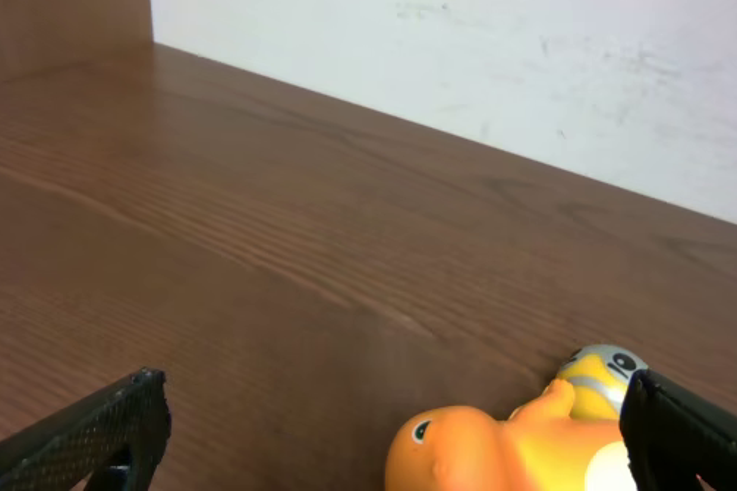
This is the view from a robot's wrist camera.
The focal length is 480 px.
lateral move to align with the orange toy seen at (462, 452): 1.2 inches right
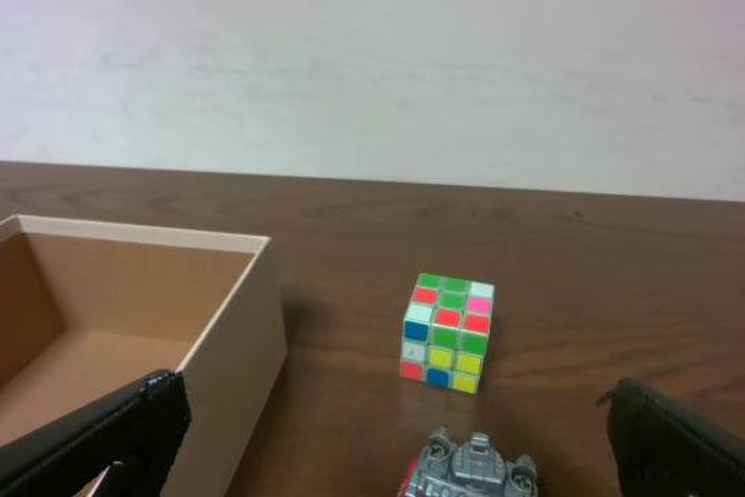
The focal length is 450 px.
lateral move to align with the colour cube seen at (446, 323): 1.3 inches right
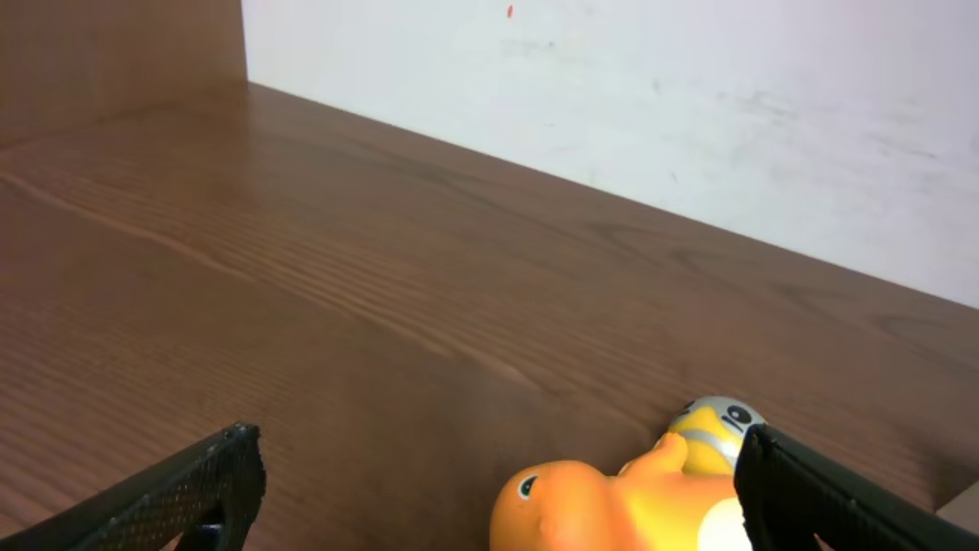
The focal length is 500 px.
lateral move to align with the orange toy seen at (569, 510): 1.2 inches right
